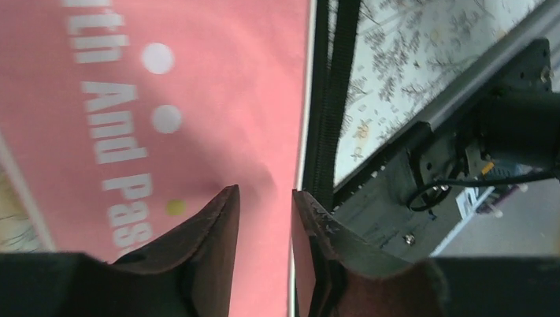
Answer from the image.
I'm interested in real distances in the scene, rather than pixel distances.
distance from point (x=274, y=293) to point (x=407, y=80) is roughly 17.9 centimeters
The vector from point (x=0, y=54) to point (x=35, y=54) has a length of 1.2 centimeters.
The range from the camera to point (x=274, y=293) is 21.5 centimeters.
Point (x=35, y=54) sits 13.2 centimeters from the camera.
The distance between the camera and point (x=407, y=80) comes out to 25.5 centimeters.
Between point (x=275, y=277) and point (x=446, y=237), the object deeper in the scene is point (x=446, y=237).
